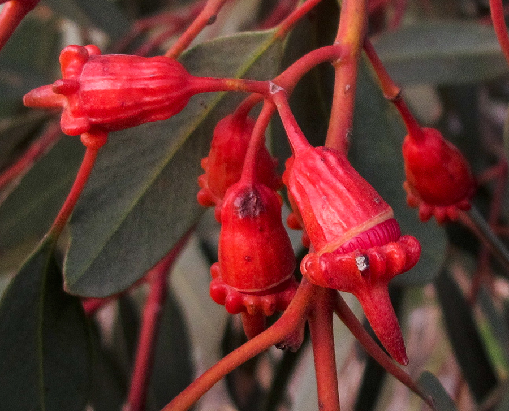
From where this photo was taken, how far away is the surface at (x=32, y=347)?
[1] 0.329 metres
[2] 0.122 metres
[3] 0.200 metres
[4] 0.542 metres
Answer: [3]
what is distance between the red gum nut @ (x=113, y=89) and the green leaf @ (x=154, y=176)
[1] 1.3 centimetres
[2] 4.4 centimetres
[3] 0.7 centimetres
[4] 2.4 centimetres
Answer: [2]
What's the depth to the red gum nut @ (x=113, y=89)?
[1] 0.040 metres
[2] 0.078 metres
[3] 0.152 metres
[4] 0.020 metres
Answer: [3]
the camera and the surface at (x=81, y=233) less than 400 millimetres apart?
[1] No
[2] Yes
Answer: [2]
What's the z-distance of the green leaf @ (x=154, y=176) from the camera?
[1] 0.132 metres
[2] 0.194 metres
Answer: [2]
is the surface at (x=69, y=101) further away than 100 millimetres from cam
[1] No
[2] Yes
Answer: [2]
